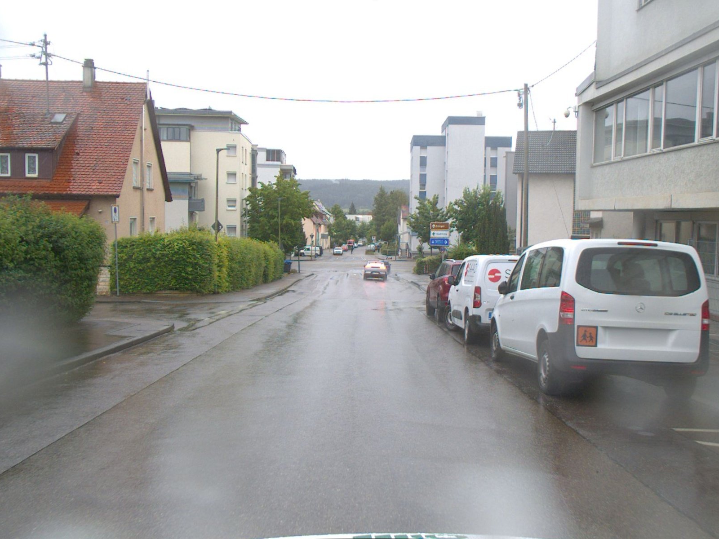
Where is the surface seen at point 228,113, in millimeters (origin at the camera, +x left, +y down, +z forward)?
(13710, -15605, 76508)

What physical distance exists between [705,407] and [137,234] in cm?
3009

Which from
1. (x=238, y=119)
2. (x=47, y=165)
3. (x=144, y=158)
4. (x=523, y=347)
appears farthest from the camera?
(x=238, y=119)

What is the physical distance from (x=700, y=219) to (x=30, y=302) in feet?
59.5

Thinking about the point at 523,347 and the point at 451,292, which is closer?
the point at 523,347

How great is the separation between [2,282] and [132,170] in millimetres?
22446

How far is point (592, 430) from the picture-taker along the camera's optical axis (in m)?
8.40

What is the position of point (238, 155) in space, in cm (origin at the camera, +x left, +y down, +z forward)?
(1280, -1152, 7698)

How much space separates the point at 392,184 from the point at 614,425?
43.9 m

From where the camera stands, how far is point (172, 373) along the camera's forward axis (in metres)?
10.4

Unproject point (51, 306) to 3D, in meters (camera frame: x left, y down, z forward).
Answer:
(6.10, 0.70, 14.51)

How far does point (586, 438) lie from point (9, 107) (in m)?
32.5

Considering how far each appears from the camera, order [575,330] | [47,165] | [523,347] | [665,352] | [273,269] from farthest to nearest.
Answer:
[273,269]
[47,165]
[523,347]
[575,330]
[665,352]

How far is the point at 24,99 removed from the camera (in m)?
34.2

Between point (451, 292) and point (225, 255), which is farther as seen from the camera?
point (225, 255)

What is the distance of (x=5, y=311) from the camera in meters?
12.7

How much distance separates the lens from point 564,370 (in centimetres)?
871

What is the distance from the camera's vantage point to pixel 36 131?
106ft

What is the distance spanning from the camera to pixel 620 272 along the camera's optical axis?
8499 mm

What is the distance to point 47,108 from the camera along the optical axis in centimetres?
3387

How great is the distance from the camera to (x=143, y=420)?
734cm

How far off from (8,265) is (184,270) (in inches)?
677

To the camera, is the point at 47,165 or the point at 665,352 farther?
the point at 47,165
